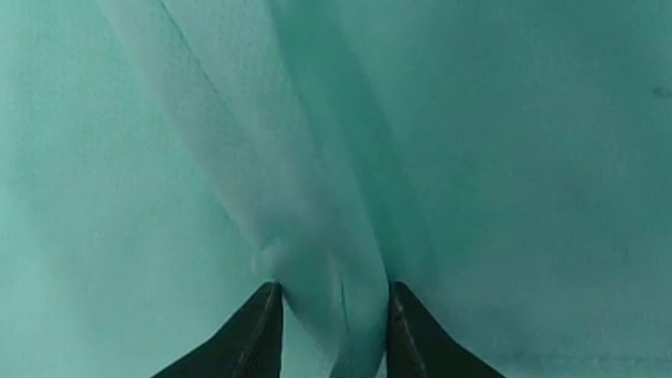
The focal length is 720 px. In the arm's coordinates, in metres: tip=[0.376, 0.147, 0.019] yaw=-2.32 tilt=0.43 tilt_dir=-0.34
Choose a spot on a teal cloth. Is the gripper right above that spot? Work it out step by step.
Teal cloth: pixel (129, 42)
Spot straight below the gripper: (332, 295)
Offset right in the image ≈ -0.040 m
Offset up in the image ≈ 0.050 m
Image right, in the arm's axes = (cos(yaw), sin(yaw)) = (cos(-2.32), sin(-2.32)) = (-0.681, -0.732)
Image up, in the arm's axes = (-sin(yaw), cos(yaw)) = (0.732, -0.681)
Move = offset right * image right + offset up * image up = -0.040 * (-0.681, -0.732) + 0.050 * (0.732, -0.681) = (0.064, -0.005) m
New position = tip + move = (0.376, 0.147) + (0.064, -0.005) = (0.440, 0.142) m
Distance to move = sqrt(0.064^2 + (-0.005)^2) = 0.064 m
Lined up (within 0.02 m)? 0.064 >= 0.02, so no
